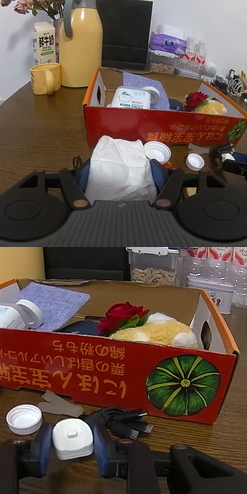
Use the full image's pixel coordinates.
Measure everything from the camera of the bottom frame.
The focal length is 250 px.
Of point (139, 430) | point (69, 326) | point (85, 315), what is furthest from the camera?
point (85, 315)

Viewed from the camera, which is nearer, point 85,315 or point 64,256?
point 85,315

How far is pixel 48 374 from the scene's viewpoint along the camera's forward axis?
0.22 meters

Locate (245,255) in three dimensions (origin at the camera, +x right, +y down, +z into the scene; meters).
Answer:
(0.306, -0.268, 0.510)

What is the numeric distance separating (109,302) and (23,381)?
0.23 m

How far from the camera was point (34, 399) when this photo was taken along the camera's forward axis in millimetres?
228

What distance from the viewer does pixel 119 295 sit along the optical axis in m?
0.40

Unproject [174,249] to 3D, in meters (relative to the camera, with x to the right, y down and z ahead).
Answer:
(0.114, -0.241, 0.465)

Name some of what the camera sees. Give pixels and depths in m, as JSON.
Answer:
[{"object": "white charger plug", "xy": [72, 439], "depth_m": 0.127}, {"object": "yellow plush", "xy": [154, 330], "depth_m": 0.249}]

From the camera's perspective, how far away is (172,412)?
0.21 metres

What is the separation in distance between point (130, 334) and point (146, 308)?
0.580ft

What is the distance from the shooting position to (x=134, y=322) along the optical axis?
25.8 centimetres

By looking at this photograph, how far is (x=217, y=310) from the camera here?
27.3 centimetres

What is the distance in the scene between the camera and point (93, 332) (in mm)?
303

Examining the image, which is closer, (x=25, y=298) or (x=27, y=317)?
(x=27, y=317)

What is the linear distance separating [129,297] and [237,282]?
33.2 cm

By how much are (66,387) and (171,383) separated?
0.301ft

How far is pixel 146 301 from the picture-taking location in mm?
394
